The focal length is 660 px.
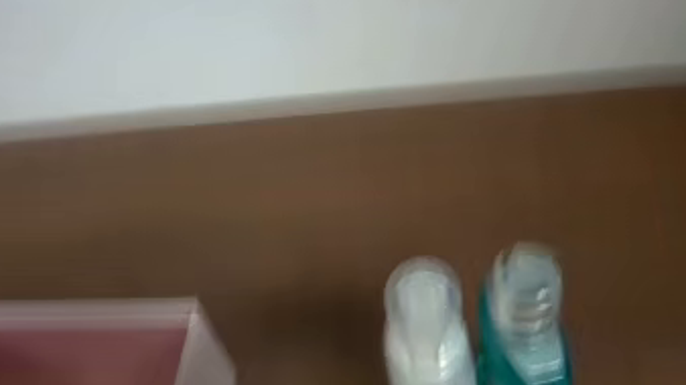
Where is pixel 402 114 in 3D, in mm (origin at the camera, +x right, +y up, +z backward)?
(61, 77, -658)

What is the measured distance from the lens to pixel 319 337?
489 mm

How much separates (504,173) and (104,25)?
392 millimetres

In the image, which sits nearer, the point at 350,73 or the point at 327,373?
the point at 327,373

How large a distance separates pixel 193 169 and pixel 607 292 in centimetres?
39.0

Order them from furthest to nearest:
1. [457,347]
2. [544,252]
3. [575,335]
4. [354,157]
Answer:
1. [354,157]
2. [544,252]
3. [575,335]
4. [457,347]

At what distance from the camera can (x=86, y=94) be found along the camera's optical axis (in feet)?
2.270

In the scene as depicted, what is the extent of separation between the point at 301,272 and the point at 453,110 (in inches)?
9.30

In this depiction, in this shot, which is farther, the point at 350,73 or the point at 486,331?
the point at 350,73

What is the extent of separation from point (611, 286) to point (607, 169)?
129 mm

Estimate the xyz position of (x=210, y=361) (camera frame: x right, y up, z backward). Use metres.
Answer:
(-0.085, -0.110, -0.428)

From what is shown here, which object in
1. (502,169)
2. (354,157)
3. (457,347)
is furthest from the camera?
(354,157)

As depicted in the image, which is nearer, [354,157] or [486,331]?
[486,331]

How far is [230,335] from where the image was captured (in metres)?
0.503

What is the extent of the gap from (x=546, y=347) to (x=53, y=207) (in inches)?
19.54

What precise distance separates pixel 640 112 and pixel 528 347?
396 millimetres

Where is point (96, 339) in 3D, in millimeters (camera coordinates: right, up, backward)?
(-162, -98, -441)

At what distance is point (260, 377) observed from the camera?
0.473 m

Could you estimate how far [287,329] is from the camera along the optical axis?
0.499m

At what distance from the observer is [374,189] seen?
1.935 ft

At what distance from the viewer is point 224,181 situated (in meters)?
0.626

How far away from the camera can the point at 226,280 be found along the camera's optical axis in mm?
540

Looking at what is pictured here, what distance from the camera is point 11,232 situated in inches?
24.28
